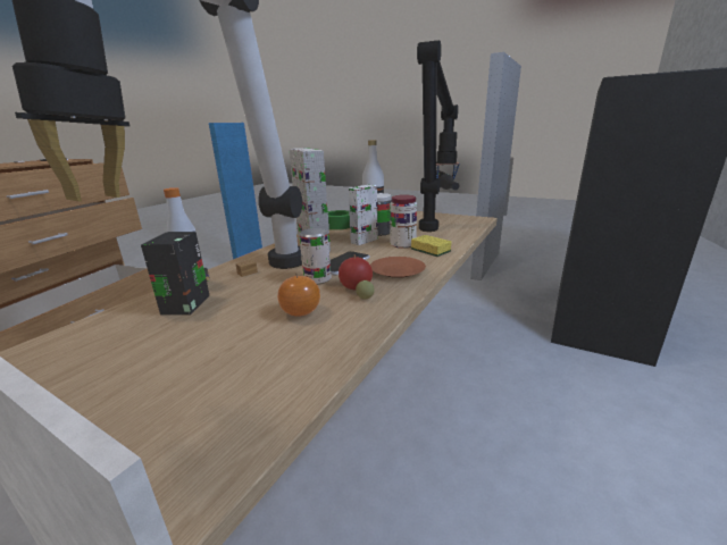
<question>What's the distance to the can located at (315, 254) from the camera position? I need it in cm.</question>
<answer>81.1 centimetres</answer>
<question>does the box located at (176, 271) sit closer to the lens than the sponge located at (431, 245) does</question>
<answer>Yep</answer>
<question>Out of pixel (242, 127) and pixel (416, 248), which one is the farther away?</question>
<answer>Pixel (242, 127)</answer>
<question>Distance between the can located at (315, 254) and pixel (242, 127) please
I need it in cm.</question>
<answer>194.8 centimetres</answer>
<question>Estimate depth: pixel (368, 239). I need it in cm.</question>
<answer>113.3 centimetres</answer>
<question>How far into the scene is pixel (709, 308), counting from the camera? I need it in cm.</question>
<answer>188.0 centimetres</answer>
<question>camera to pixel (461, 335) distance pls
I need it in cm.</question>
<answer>171.4 centimetres</answer>
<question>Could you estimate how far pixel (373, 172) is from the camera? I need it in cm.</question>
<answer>120.7 centimetres</answer>
